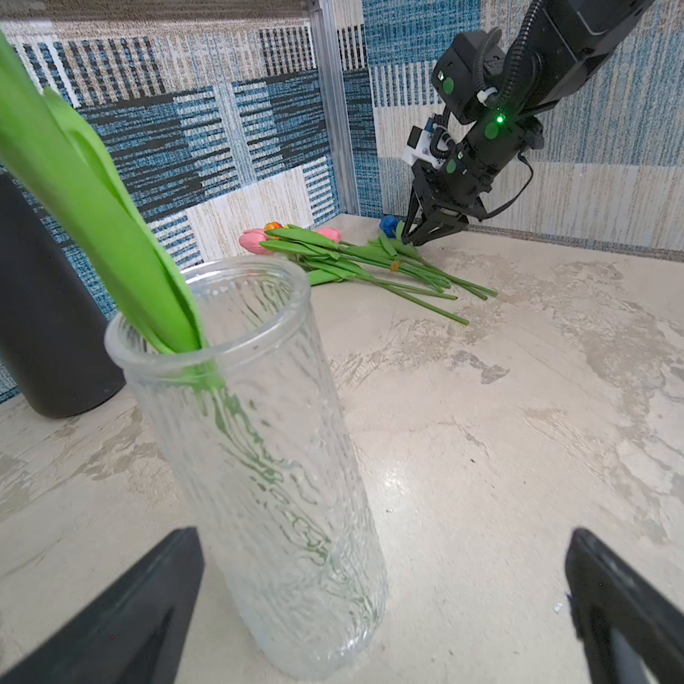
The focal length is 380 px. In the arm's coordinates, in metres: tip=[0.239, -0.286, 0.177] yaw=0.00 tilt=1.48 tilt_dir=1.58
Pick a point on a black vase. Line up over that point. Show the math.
Black vase: pixel (30, 305)
Where the gripper would land: below the image
Gap right in the image ≈ -0.317 m
Gap up in the image ≈ 0.255 m
Image right, in the arm's axes = (cos(yaw), sin(yaw)) = (cos(0.00), sin(0.00)) = (1.000, 0.000)
Image up, in the arm's axes = (-sin(yaw), cos(yaw)) = (0.000, 1.000)
Move = gap right × image right + gap up × image up = -0.317 × (1.000, 0.000) + 0.255 × (0.000, 1.000) = (-0.317, 0.255) m
Target = tip + move = (0.239, -0.286) + (-0.317, 0.255) = (-0.078, -0.031) m
Distance to move = √((-0.317)² + 0.255²) = 0.407 m
Lined up to begin with (within 0.02 m)? 0.407 ≥ 0.02, so no
